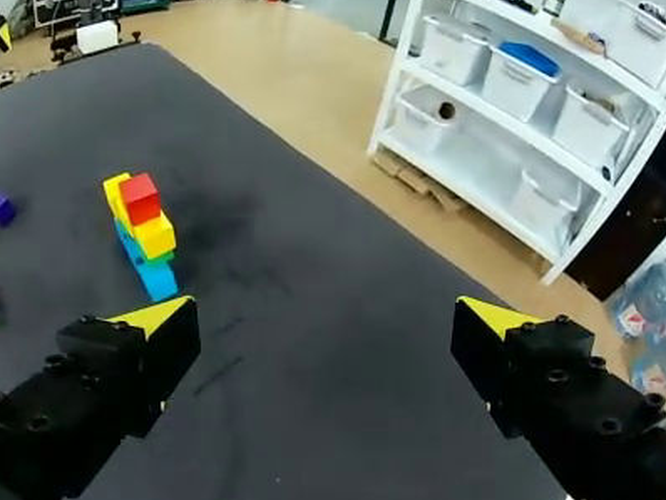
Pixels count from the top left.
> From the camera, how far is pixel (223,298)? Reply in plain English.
Judging by eye, pixel (223,298) is 36 cm from the camera.
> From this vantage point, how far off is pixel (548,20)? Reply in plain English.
Pixel (548,20) appears at a camera distance of 93 cm.
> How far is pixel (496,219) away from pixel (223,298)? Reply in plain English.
The distance separating pixel (496,219) and pixel (223,298) is roughly 140 cm.
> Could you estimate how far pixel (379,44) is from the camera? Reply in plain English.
Seen from the camera, pixel (379,44) lies at a depth of 299 cm.
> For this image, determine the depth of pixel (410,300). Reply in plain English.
Pixel (410,300) lies at roughly 40 cm from the camera.
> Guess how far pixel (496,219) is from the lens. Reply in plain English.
The range from the camera to pixel (496,219) is 146 cm.
